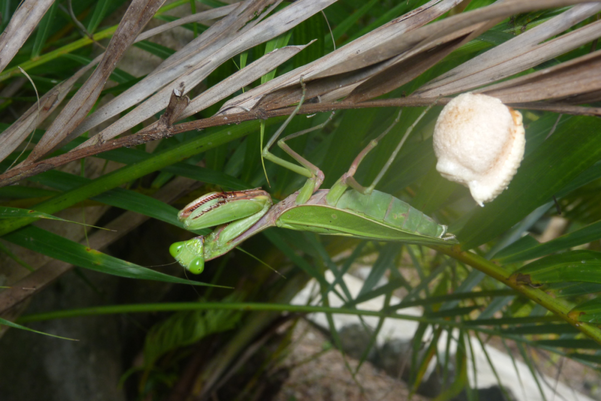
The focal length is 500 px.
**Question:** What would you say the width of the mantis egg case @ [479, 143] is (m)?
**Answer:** 0.02 metres

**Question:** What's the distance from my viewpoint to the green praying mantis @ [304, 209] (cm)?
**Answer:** 14 centimetres

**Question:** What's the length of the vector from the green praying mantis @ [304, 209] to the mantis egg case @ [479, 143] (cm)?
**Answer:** 6 centimetres

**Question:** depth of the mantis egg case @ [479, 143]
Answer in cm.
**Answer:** 10 centimetres

